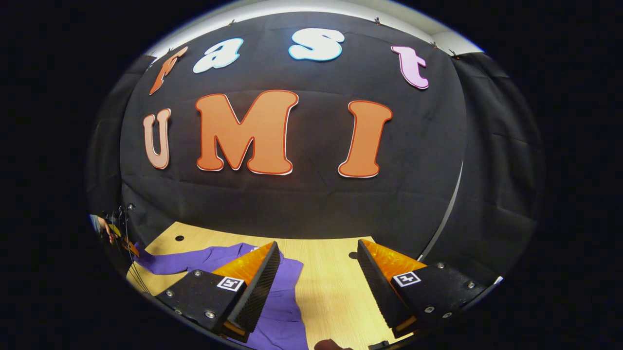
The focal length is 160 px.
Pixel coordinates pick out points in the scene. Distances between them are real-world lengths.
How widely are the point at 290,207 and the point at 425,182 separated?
0.608m

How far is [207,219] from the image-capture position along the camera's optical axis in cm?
58.9

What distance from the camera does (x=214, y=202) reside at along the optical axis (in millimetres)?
550

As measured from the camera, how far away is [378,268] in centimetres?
8.8

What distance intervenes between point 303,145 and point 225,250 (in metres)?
0.576

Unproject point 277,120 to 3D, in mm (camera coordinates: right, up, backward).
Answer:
(-105, 202, -428)

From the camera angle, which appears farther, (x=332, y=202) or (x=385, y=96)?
(x=332, y=202)

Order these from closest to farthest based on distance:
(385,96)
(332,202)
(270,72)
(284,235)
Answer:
(270,72)
(385,96)
(332,202)
(284,235)

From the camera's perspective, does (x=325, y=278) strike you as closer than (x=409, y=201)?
Yes

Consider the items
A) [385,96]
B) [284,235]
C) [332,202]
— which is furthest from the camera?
[284,235]

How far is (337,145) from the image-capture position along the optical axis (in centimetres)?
48.7

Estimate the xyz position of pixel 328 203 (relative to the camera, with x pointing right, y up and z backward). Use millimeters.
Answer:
(63, -105, -599)

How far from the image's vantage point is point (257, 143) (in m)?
0.451

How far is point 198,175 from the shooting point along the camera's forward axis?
481mm

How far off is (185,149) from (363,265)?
639 millimetres

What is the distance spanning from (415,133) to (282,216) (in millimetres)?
659

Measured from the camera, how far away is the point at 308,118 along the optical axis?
0.440 metres

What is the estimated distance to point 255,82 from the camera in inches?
14.61

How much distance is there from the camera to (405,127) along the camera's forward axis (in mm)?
479

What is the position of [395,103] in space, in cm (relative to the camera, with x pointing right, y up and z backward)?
(29.7, 31.1, -43.7)

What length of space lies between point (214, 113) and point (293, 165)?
0.333m

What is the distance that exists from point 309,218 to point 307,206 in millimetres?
72
